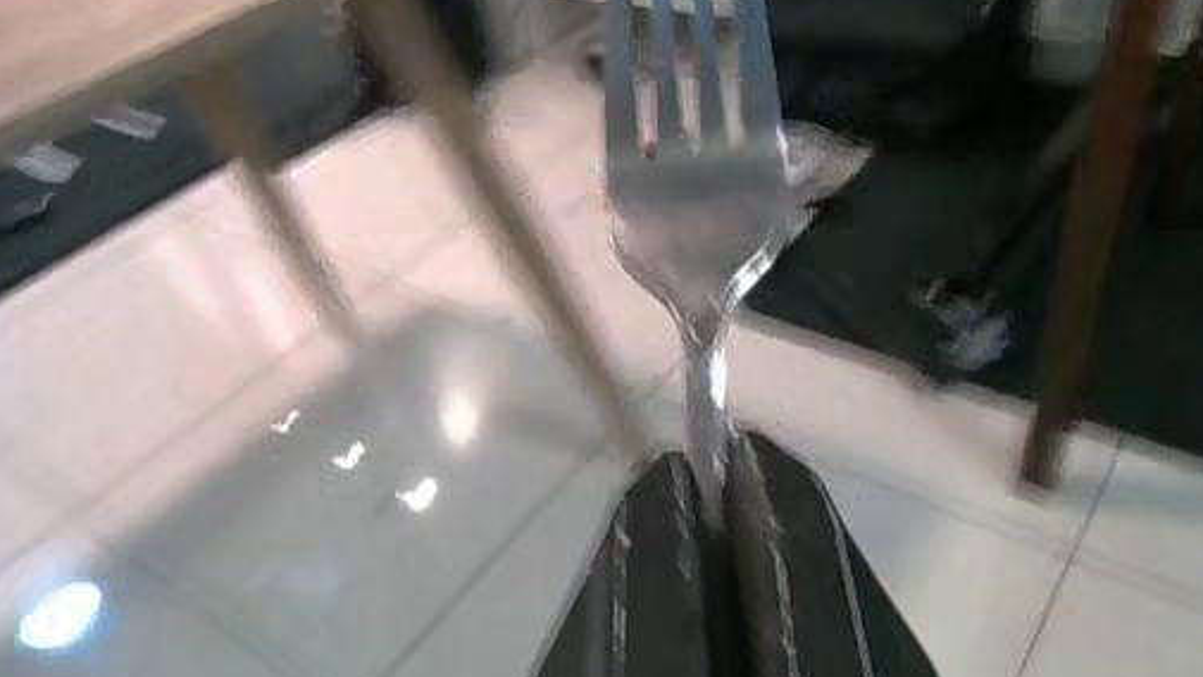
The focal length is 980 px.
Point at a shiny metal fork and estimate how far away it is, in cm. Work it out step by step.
Location: (706, 206)
Opposite edges: (612, 203), (788, 173)
Apparent size = √((788 - 612)² + (203 - 173)²) = 179 px
Real size ≈ 2.2 cm
Depth = focal length · real size / apparent size = 980 · 2.2 / 179 = 12.0 cm
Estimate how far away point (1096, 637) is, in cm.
86.8
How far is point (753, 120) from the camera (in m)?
0.12
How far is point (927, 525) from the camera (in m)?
0.98
